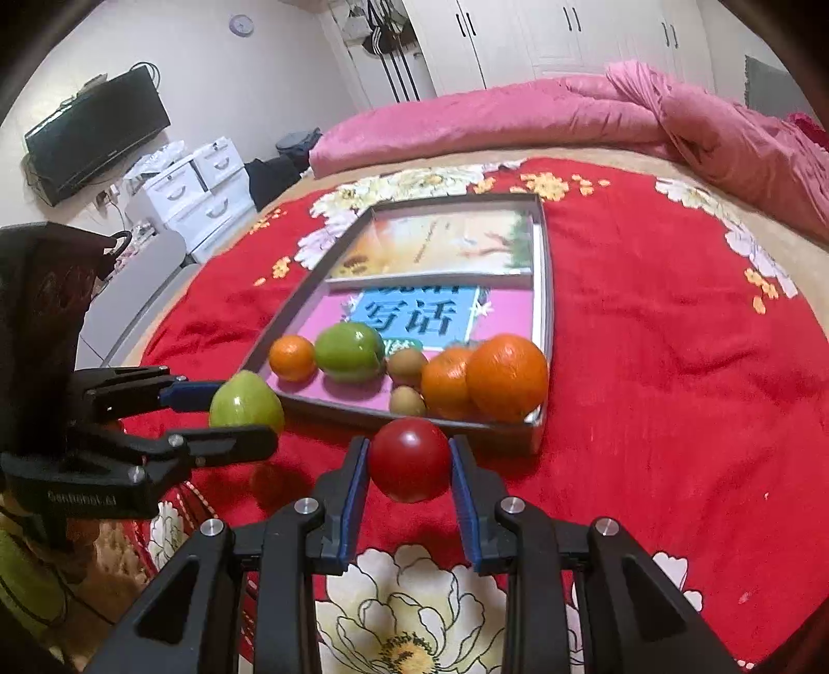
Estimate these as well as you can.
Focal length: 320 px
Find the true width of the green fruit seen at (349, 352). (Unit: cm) 5.0
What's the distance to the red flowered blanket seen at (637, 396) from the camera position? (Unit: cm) 16.2
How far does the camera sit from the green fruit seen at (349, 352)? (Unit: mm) 207
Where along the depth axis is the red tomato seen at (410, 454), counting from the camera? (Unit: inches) 4.0
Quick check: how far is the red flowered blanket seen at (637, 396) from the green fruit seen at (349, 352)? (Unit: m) 0.190
